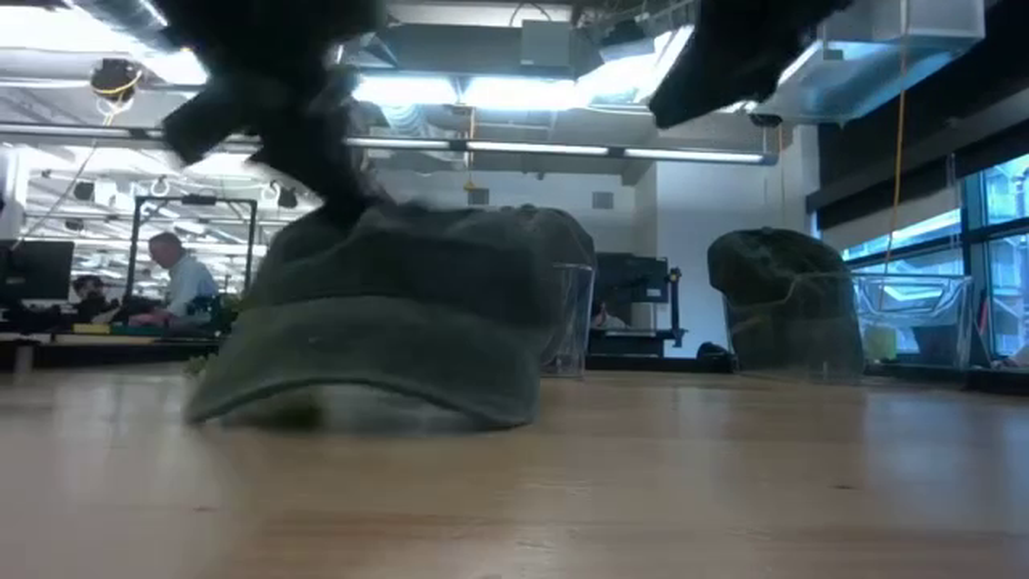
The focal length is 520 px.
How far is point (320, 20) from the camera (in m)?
0.28
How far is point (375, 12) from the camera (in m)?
0.30
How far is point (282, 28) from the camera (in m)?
0.28
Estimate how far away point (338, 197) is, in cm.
33.6
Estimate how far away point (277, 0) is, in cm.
28.0
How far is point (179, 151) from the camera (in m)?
0.24
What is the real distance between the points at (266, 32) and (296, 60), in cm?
1.9
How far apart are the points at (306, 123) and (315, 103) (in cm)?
5.0
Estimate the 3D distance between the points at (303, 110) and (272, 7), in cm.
5.4
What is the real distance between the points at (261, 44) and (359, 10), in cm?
5.6
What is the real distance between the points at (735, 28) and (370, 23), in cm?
21.5
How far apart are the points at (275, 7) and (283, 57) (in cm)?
2.5
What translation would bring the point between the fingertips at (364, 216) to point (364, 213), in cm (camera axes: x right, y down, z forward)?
0.2, -0.1, -0.7
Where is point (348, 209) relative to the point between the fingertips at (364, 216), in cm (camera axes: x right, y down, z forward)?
-0.8, -0.3, -1.0
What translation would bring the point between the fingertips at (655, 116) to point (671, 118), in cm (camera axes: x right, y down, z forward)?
1.6, -0.4, 1.5
